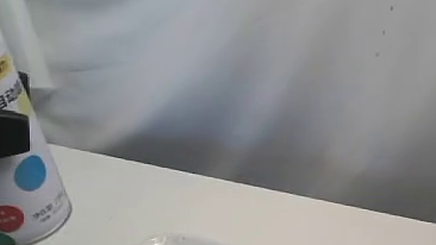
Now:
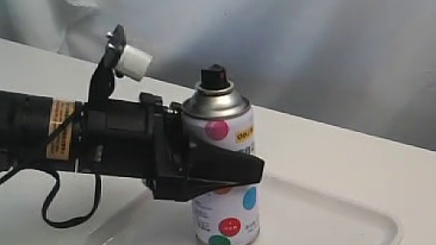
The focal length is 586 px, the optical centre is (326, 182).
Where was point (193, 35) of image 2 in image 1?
[151, 111]
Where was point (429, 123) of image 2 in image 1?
[385, 185]
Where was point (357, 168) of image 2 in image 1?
[316, 235]
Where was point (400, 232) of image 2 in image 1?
out of view
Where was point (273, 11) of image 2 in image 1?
[228, 86]
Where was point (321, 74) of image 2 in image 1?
[278, 143]
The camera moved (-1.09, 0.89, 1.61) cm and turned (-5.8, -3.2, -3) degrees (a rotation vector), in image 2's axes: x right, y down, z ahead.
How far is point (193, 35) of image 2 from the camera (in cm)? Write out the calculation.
Match in image 1: (151, 111)
Lens distortion: small
Without the rotation = (151, 111) rotated by (5.8, 3.2, 3) degrees = (189, 43)
Shift in y = 43 - 35 = 8 px, too small to triangulate
Depth by eye ≈ 96.0 cm
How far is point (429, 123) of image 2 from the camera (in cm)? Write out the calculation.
Match in image 1: (385, 185)
Lens distortion: small
Without the rotation = (385, 185) rotated by (5.8, 3.2, 3) degrees = (420, 129)
Shift in x = 420 - 429 = -9 px, too small to triangulate
Depth by eye ≈ 88.4 cm
